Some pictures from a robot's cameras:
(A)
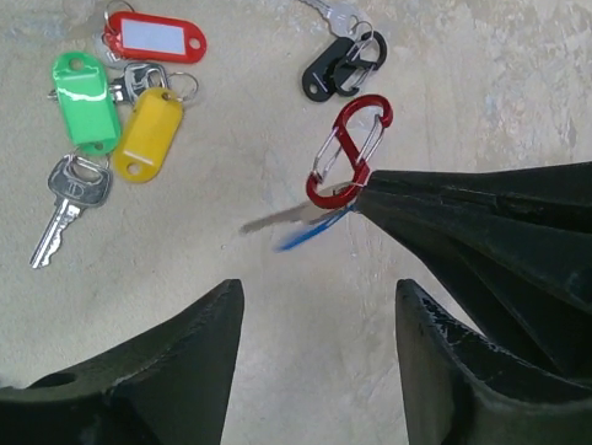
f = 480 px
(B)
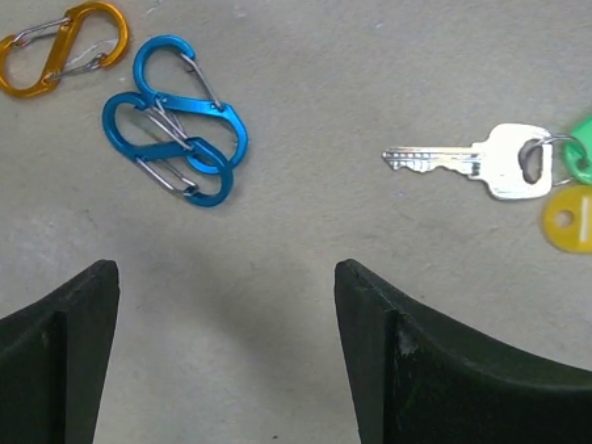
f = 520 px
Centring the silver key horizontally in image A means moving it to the right.
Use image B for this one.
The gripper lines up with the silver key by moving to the right.
